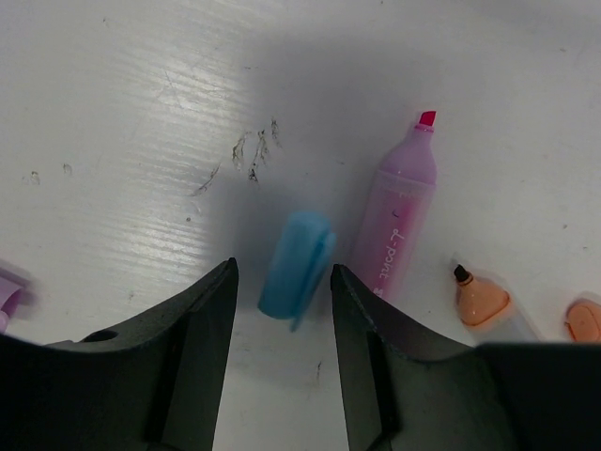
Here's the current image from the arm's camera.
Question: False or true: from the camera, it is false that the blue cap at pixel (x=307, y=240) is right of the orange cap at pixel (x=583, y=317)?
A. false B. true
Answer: B

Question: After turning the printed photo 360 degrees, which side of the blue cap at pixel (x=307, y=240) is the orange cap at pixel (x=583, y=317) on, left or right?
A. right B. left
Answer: A

